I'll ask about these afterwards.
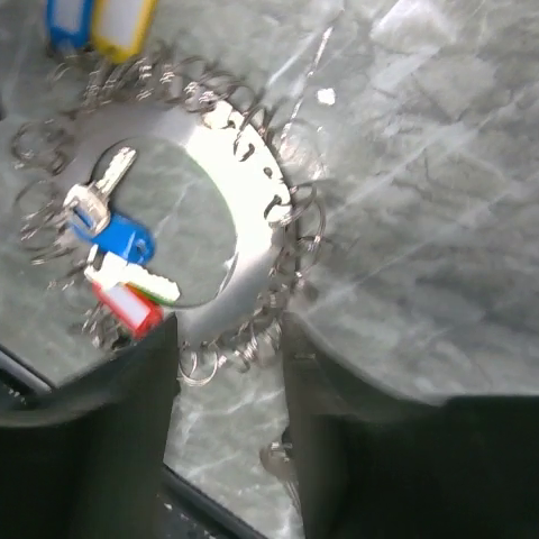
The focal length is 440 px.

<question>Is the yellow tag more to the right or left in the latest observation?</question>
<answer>left</answer>
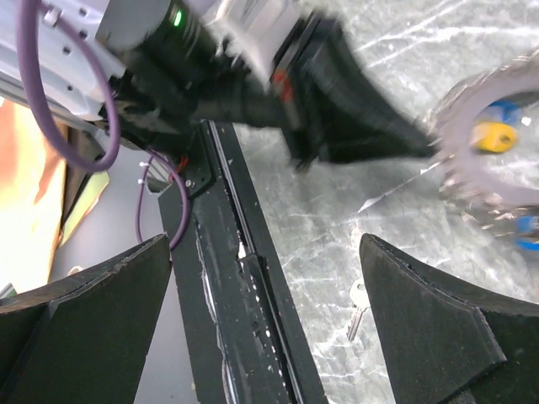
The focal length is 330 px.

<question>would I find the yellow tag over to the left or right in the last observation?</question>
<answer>right</answer>
